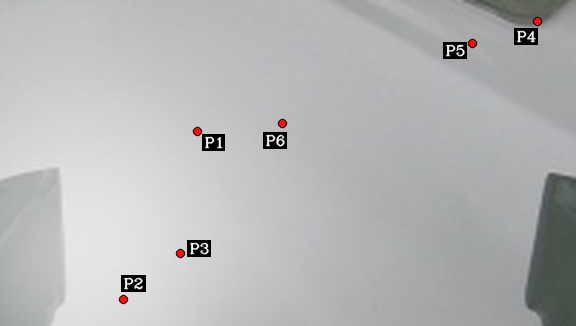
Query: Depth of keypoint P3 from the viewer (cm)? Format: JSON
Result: {"estimate_cm": 17.7}
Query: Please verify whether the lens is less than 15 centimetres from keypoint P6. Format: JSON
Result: {"estimate": false}
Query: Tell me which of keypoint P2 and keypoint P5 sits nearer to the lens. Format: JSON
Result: {"estimate": "keypoint P2"}
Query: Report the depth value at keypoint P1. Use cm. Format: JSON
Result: {"estimate_cm": 20.7}
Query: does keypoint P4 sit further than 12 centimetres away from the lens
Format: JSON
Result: {"estimate": true}
